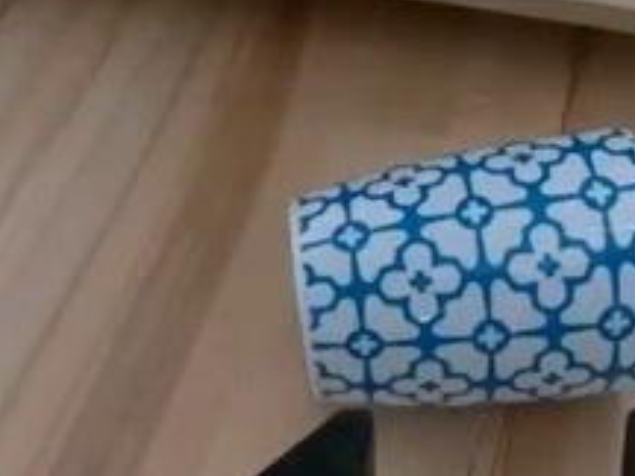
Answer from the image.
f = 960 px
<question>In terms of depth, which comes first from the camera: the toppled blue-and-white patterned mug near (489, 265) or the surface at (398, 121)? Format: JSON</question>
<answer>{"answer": "toppled blue-and-white patterned mug near (489, 265)"}</answer>
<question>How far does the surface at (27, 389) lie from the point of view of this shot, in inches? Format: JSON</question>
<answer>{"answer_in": 12.8}</answer>
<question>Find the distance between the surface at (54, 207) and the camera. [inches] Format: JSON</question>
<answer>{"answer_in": 14.9}</answer>
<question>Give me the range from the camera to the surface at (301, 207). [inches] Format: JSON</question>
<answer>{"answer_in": 11.4}</answer>
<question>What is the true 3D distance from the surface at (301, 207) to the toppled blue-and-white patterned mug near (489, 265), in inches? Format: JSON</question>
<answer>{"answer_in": 2.4}</answer>
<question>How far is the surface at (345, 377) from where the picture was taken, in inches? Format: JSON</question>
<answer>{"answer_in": 10.9}</answer>
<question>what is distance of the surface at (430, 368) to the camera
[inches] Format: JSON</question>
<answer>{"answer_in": 10.7}</answer>
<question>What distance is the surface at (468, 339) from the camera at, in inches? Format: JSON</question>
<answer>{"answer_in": 10.4}</answer>
